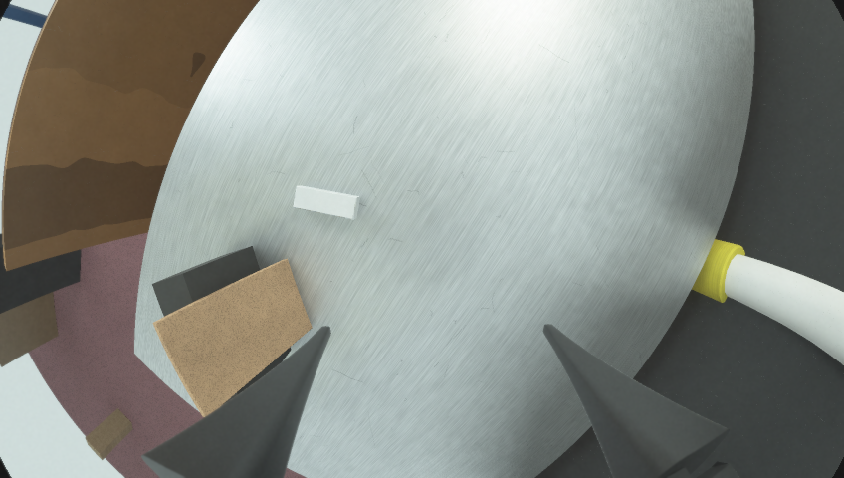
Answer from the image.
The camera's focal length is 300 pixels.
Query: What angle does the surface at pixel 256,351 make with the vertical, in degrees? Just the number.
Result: 16
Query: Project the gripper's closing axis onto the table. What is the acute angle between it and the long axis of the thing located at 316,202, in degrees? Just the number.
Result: 11
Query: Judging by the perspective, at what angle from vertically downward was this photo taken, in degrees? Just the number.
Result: 10
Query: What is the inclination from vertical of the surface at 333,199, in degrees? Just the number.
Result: 89
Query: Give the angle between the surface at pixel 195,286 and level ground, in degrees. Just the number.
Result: 90
